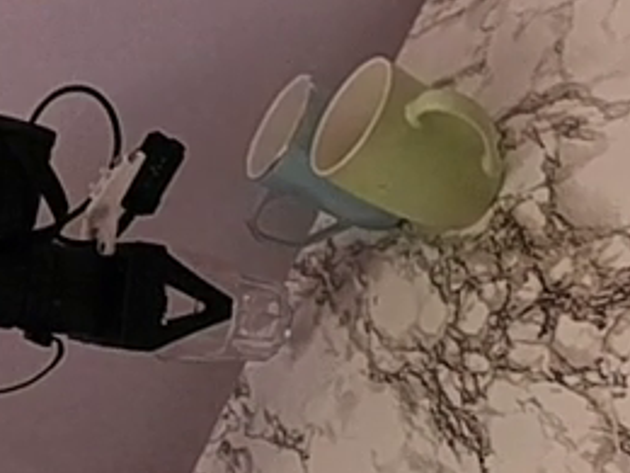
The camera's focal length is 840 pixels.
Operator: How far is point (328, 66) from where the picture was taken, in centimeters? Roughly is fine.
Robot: approximately 82 centimeters
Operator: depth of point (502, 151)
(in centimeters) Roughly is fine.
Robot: approximately 53 centimeters
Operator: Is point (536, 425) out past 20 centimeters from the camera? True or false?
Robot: true
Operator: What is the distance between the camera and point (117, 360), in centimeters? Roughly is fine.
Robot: approximately 77 centimeters
